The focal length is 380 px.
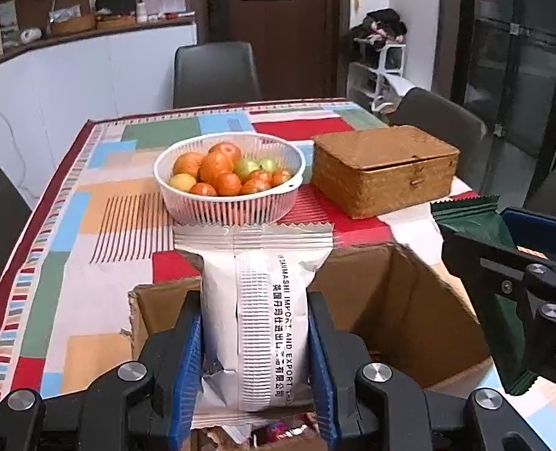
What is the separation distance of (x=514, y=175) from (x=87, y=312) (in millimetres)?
1798

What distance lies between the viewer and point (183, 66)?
60.24 inches

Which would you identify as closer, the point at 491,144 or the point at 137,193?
the point at 137,193

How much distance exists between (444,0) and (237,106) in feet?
4.320

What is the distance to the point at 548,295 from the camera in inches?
3.75

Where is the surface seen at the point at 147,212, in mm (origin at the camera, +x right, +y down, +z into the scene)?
(-223, -21, 615)

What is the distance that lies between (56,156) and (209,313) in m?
2.115

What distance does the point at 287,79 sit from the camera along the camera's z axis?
7.853ft

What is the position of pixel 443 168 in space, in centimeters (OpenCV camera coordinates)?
(30.2, -10.1, 63.5)

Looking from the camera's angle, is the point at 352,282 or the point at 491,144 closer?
the point at 352,282

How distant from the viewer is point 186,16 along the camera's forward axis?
5.634 ft

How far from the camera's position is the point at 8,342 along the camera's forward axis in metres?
0.361

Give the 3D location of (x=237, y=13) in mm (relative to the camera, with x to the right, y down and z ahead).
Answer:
(-239, -1313, 2063)

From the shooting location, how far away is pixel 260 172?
60.5 centimetres

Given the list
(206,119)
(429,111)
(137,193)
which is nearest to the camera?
(137,193)

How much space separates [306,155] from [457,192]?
1.098 feet

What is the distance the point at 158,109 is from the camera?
182.7 centimetres

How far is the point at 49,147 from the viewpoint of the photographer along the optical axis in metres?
1.724

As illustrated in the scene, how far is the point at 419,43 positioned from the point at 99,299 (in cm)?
210.1

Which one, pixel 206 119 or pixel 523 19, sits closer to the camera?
pixel 206 119

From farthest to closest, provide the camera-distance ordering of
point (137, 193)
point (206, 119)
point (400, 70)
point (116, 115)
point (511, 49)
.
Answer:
point (400, 70)
point (116, 115)
point (511, 49)
point (206, 119)
point (137, 193)

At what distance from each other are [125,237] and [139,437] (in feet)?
1.758

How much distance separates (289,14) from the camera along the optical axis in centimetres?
214.1
